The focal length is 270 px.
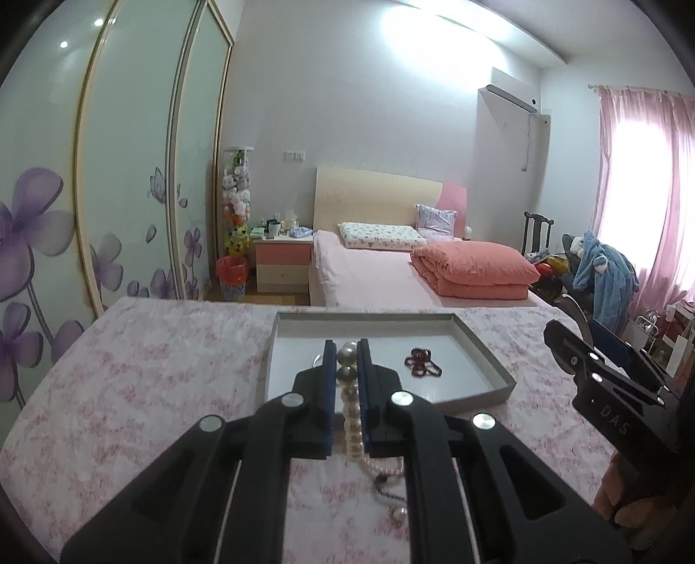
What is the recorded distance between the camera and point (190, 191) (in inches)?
60.31

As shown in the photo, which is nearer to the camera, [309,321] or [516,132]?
[309,321]

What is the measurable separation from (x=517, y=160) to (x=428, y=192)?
1.366 metres

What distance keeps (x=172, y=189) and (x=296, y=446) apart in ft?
5.350

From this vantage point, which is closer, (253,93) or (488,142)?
(253,93)

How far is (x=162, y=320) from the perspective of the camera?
0.403 metres

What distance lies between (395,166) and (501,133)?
1408mm

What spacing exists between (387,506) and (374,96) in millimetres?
2599

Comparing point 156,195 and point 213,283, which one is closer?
point 156,195

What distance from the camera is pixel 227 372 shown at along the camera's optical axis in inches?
12.72

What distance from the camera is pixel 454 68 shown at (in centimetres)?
189.8

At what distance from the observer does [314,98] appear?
189.4 cm

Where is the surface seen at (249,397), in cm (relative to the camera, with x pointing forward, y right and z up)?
(29.2, -11.9, -14.1)

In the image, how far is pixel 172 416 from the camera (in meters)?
0.235

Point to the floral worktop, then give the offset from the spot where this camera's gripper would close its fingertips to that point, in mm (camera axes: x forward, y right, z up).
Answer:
(130, 369), offset (147, -313, -91)

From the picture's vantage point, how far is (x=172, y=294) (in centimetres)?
138.3

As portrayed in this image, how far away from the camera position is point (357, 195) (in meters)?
2.235

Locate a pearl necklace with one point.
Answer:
(350, 391)

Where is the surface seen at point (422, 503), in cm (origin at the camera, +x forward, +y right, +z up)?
(4.0, 1.6, -4.7)
